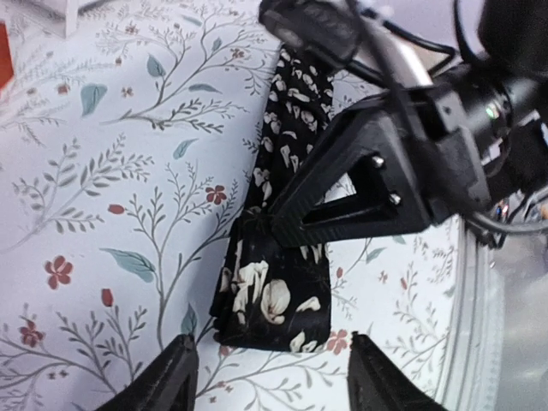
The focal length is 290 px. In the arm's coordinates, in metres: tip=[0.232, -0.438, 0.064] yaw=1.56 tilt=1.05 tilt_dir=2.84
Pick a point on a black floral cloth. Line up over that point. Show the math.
Black floral cloth: pixel (271, 304)
Where the gripper would land: (233, 350)
Offset right in the image ≈ 0.013 m
Offset up in the image ≈ 0.023 m
Image right, in the arm's axes = (cos(yaw), sin(yaw)) = (cos(1.56), sin(1.56)) = (0.011, 1.000)
Image up, in the arm's axes = (-sin(yaw), cos(yaw)) = (-1.000, 0.011)
Move = offset right * image right + offset up * image up = 0.013 * (0.011, 1.000) + 0.023 * (-1.000, 0.011) = (-0.023, 0.013) m
Goal = tip + move = (0.232, -0.438) + (-0.023, 0.013) = (0.209, -0.425) m
Distance to move = sqrt((-0.023)^2 + 0.013^2) = 0.026 m
Lined up before moving (within 0.02 m)? 0.026 >= 0.02, so no
